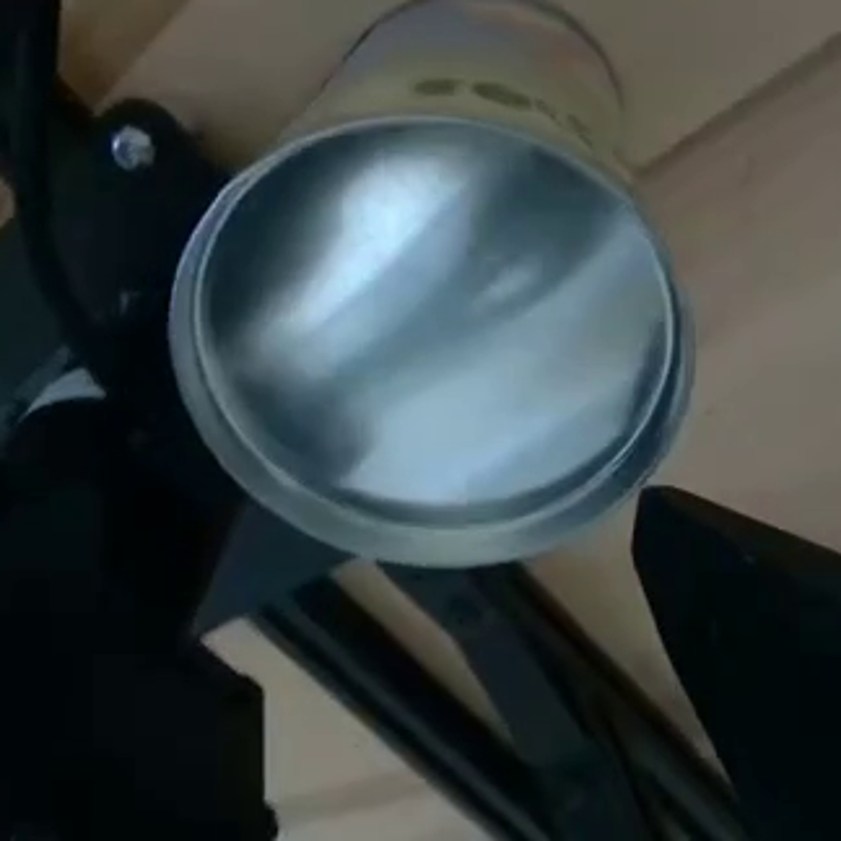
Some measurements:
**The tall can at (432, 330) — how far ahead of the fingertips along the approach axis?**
1.2 cm

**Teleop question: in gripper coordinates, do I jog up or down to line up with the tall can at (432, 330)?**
up

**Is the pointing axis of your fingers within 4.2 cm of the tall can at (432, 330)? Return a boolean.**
true

